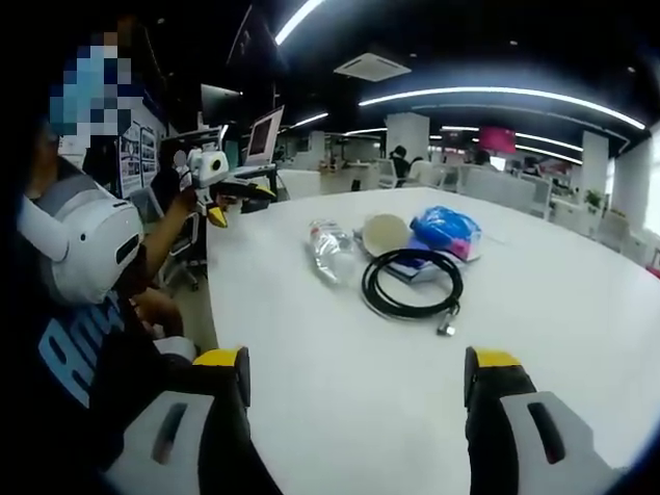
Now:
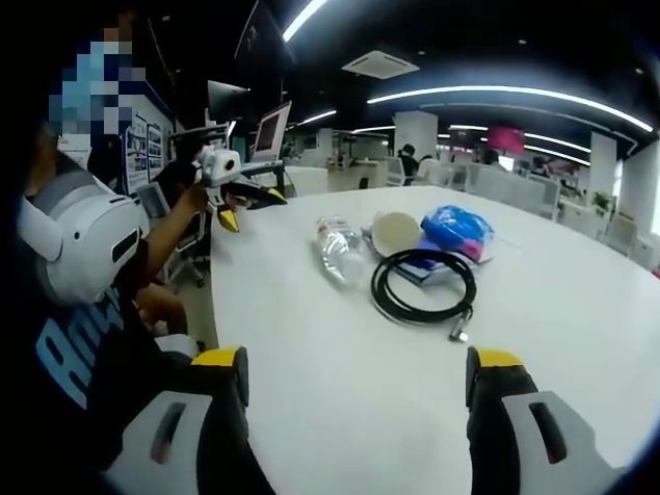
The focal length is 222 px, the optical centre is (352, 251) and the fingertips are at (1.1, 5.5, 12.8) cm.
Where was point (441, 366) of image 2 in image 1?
[430, 361]
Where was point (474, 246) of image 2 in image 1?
[462, 245]
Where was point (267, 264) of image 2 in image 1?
[262, 266]
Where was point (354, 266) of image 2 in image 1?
[345, 265]
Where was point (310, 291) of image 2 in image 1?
[303, 291]
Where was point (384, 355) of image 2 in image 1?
[374, 349]
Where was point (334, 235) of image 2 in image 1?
[326, 237]
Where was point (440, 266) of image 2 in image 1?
[428, 265]
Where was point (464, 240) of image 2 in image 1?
[451, 240]
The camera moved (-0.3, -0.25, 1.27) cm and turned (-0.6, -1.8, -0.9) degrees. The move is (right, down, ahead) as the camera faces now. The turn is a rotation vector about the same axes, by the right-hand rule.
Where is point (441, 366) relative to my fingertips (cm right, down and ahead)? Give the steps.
In image 1: (430, 361)
Lens distortion: too large to triangulate
Depth by eye ≈ 16.8 cm
Right of the camera ≈ 8.0 cm
Down from the camera ≈ 10.3 cm
Offset = (right, down, depth) - fingertips = (8.0, 10.3, 16.8) - (1.1, 5.5, 12.8) = (6.9, 4.8, 4.0) cm
Would the fingertips close on that exact spot? no
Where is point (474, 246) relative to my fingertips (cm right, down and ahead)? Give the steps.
In image 1: (462, 245)
Lens distortion: too large to triangulate
Depth by eye ≈ 30.8 cm
Right of the camera ≈ 19.0 cm
Down from the camera ≈ -0.7 cm
Offset = (right, down, depth) - fingertips = (19.0, -0.7, 30.8) - (1.1, 5.5, 12.8) = (17.9, -6.2, 18.0) cm
Would the fingertips close on that exact spot? no
